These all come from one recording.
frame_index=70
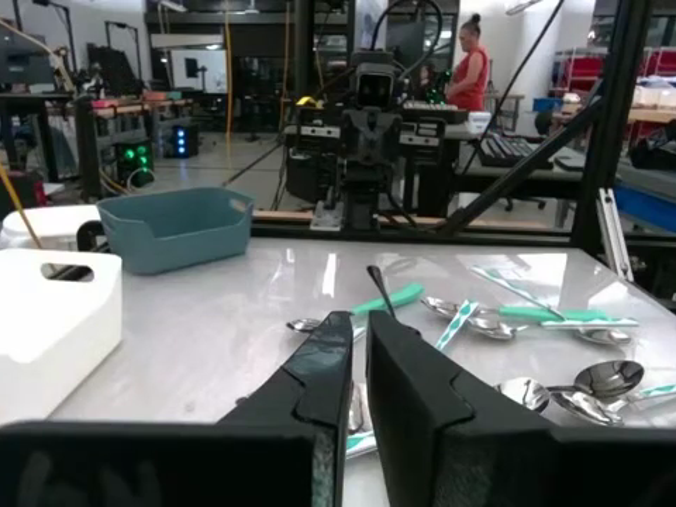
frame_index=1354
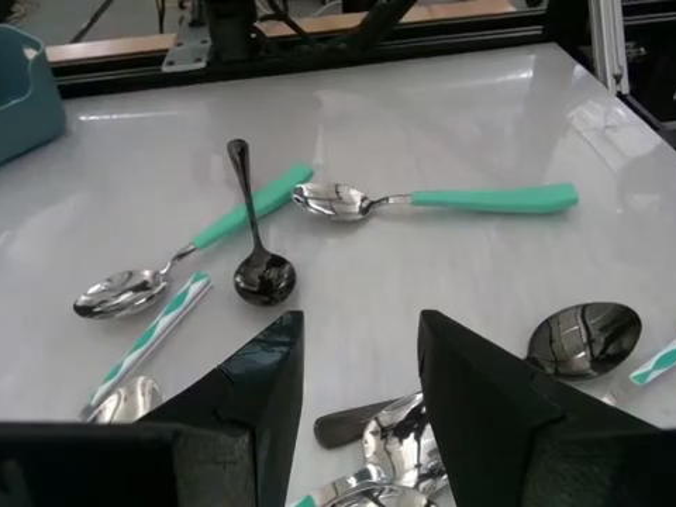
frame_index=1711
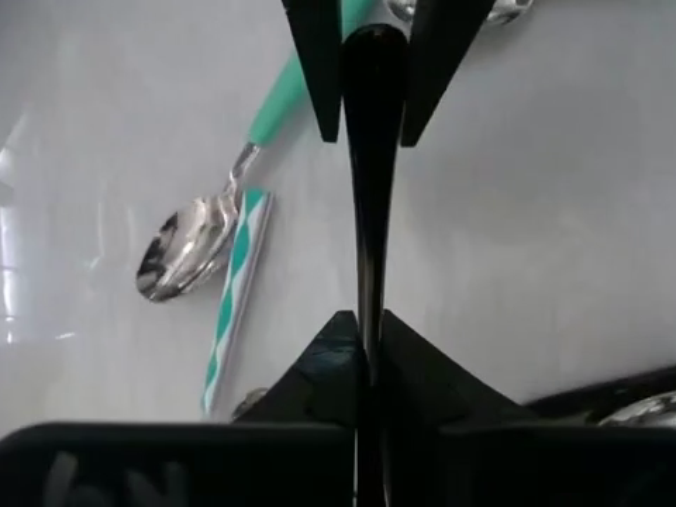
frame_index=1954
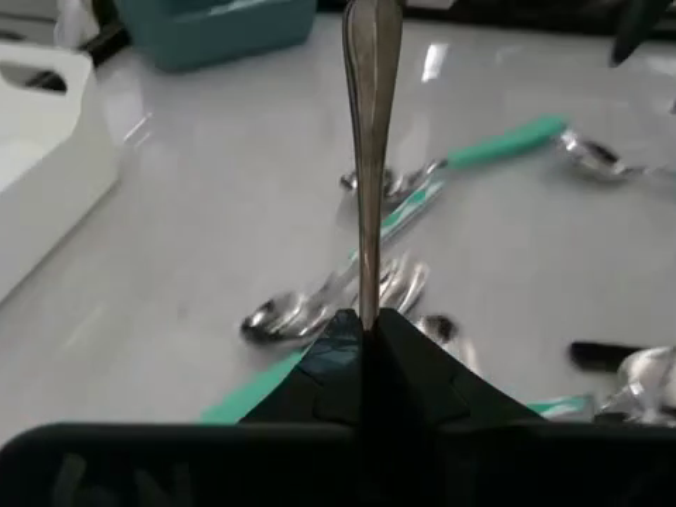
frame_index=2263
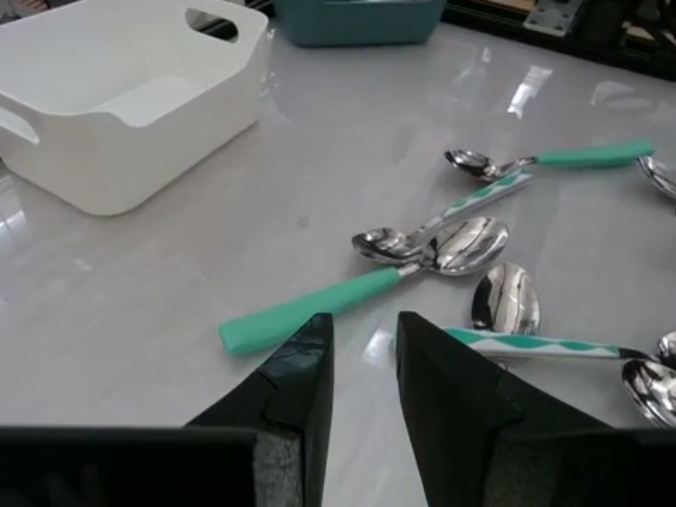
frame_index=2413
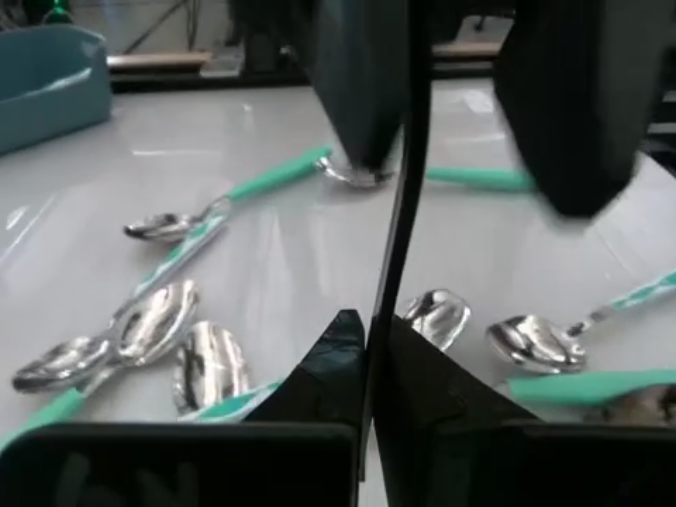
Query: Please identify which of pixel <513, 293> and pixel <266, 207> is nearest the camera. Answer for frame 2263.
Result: pixel <513, 293>
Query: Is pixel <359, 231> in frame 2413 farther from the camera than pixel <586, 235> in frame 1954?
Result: yep
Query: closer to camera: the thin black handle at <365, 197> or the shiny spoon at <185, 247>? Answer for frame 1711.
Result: thin black handle
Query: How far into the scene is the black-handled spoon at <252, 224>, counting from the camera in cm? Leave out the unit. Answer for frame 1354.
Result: 32
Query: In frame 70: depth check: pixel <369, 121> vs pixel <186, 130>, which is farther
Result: pixel <186, 130>
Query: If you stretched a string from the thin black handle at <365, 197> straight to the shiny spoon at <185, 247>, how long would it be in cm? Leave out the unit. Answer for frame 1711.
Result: 12
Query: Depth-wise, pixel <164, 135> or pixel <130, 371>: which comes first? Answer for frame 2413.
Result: pixel <130, 371>
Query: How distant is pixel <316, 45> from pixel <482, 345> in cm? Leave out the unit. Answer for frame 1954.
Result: 38
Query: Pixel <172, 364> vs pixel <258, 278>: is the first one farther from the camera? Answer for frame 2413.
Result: nope
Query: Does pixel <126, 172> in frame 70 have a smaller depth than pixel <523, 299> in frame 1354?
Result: nope
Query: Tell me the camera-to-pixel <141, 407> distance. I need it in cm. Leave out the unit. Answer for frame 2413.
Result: 22
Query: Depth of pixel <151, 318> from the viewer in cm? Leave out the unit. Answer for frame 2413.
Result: 25
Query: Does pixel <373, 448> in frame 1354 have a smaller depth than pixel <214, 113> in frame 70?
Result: yep
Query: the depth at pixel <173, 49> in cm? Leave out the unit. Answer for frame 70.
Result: 466
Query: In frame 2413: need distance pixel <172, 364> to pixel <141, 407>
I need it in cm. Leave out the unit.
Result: 3
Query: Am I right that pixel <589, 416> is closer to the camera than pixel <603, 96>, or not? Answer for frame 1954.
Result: yep
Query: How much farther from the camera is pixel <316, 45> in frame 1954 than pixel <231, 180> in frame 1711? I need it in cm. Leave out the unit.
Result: 29
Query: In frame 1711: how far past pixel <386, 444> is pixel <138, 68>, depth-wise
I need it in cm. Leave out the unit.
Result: 14
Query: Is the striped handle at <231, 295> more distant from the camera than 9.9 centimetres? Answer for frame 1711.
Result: yep
